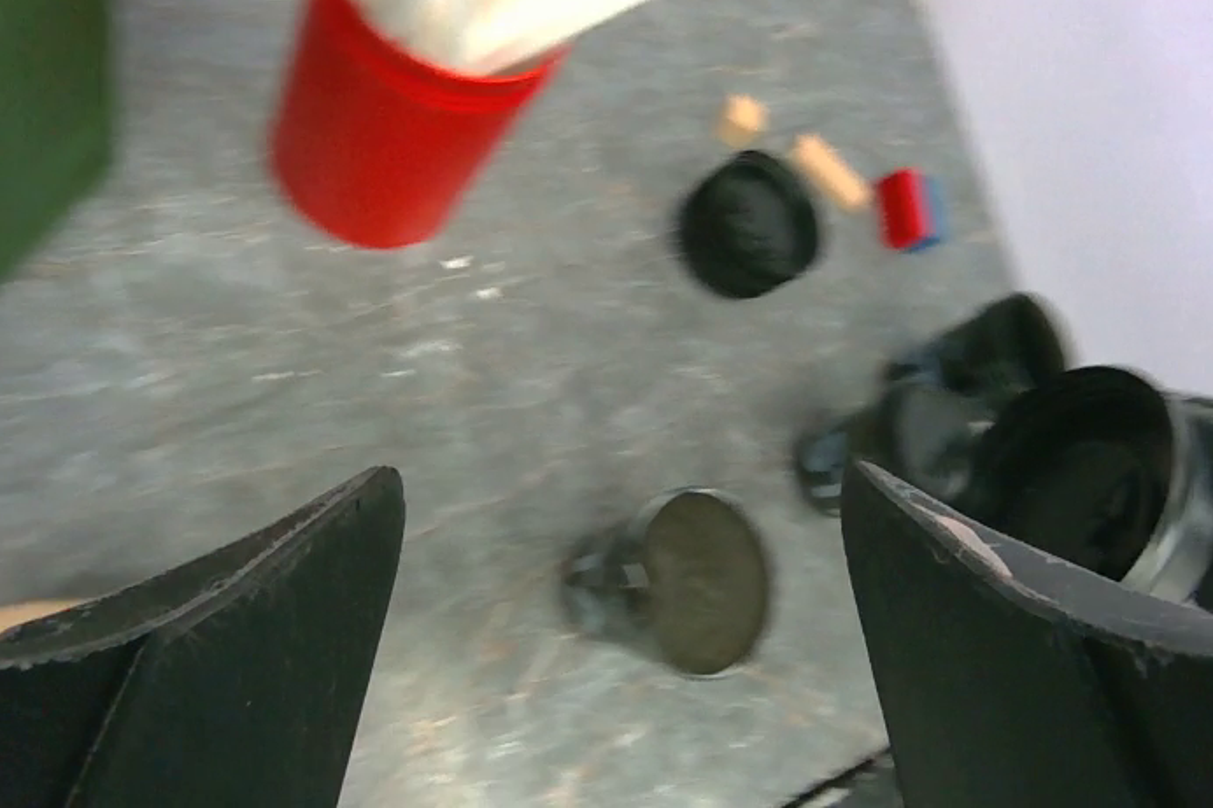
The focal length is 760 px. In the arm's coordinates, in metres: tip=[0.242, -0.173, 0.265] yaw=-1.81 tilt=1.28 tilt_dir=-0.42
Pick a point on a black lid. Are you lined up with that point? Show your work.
Black lid: pixel (749, 219)
Spot straight below the gripper: (351, 591)
Offset right in the image ≈ 0.220 m
Offset up in the image ≈ 0.244 m
Image right, in the arm's axes = (cos(yaw), sin(yaw)) = (cos(-1.81), sin(-1.81)) = (-0.237, -0.972)
Image up, in the arm's axes = (-sin(yaw), cos(yaw)) = (0.972, -0.237)
Move = offset right · image right + offset up · image up = 0.220 · (-0.237, -0.972) + 0.244 · (0.972, -0.237) = (0.185, -0.272) m
Target = tip + move = (0.242, -0.173) + (0.185, -0.272) = (0.427, -0.445) m
Length of the move = √(0.185² + (-0.272)²) = 0.329 m
Lined up (within 0.02 m)? 0.329 ≥ 0.02, so no
